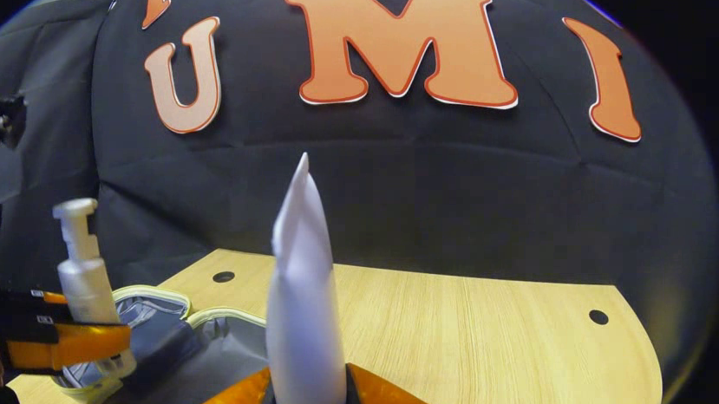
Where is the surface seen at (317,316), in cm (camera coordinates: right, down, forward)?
(-1.5, 4.7, 9.2)

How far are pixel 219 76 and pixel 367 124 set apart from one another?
314mm

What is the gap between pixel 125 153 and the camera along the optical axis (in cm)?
55.1

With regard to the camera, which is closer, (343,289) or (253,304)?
(253,304)

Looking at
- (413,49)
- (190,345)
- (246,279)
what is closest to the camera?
(190,345)

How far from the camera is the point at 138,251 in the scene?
610 millimetres

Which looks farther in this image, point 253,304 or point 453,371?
point 253,304

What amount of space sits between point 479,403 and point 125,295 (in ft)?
1.983

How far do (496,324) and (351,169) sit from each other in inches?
15.73

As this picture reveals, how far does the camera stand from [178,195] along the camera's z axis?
0.585 metres

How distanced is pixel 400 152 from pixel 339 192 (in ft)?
0.472

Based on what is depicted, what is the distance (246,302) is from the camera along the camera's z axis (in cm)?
45.9

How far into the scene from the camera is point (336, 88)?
0.433 metres

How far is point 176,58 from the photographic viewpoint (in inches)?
17.70

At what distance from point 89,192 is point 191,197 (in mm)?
391

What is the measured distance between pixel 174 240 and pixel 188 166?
0.821 ft

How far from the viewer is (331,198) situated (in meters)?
0.528

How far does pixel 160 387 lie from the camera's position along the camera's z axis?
21.1 cm

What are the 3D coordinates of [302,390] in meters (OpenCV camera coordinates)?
(-0.019, 0.083, 0.083)

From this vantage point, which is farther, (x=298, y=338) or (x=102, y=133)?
(x=102, y=133)

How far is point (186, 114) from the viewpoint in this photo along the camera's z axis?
1.627 ft

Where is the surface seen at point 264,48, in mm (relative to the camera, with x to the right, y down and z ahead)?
(-152, -336, 423)

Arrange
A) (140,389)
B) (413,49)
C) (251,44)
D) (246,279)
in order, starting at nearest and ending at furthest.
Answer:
1. (140,389)
2. (413,49)
3. (251,44)
4. (246,279)
